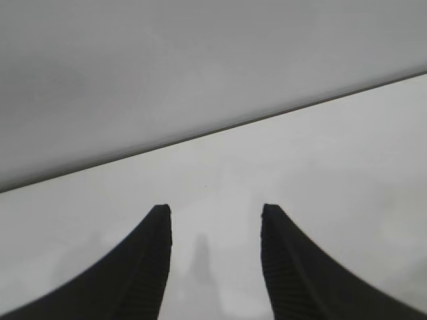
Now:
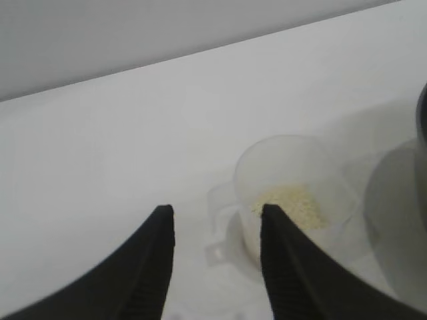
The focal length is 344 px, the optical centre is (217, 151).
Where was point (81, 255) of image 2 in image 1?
out of view
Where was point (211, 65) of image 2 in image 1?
[171, 194]
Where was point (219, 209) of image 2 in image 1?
out of view
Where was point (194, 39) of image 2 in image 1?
[147, 131]
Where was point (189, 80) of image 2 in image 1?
hidden
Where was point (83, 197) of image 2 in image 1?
out of view
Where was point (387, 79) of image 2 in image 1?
[409, 259]
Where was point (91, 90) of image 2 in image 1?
out of view
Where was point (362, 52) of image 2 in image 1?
[381, 189]
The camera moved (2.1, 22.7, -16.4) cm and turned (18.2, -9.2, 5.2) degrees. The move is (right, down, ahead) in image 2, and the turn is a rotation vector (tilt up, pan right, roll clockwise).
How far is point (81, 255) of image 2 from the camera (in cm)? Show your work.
Match in image 1: out of view, so can't triangulate
Depth by eye ~ 24.9 cm
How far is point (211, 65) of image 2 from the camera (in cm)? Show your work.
Match in image 1: (171, 194)
Lens distortion: small
Without the rotation = (171, 194) rotated by (-18.2, 9.2, -5.2) degrees = (235, 315)
Parallax in y = 315 - 65 = 250 px
Pixels from centre = 315 - 151 = 164 px
Depth = (focal length * move down - pixels from centre * move ahead) / parallax = (344 * 22.7 - 164 * (-16.4)) / 250 = (7808.8 - (-2689.6)) / 250 = 10498.4 / 250 = 42.0 cm
